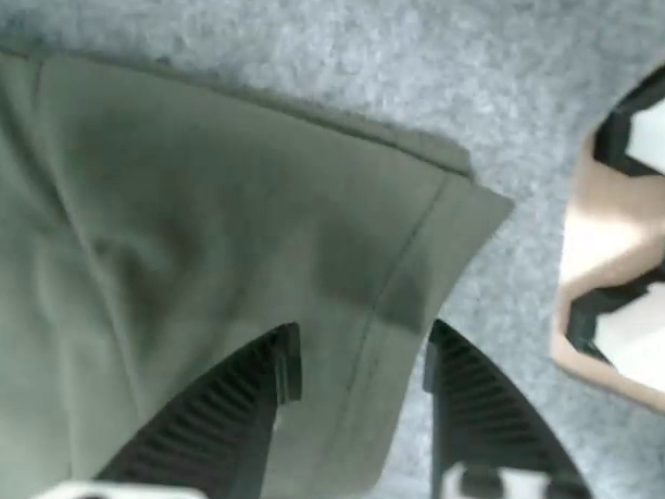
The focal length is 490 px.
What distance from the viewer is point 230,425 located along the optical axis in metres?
0.096

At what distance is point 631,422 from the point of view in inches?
6.83

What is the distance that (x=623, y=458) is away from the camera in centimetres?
18.5

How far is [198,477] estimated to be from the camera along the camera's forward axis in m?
0.083

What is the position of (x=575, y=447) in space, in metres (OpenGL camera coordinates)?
(0.086, -0.070, -0.179)

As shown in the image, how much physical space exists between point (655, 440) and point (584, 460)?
26 mm

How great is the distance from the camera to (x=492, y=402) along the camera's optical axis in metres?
0.098

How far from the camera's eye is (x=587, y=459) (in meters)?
0.184

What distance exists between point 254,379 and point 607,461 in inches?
5.90

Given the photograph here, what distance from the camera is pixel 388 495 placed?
188mm

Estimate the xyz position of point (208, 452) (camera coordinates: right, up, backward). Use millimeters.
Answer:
(-22, -36, -89)

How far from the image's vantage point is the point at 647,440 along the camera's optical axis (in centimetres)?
18.1

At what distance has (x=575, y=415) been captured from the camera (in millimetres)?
169

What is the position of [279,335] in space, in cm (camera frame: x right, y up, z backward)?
(-1.3, -2.2, -12.5)
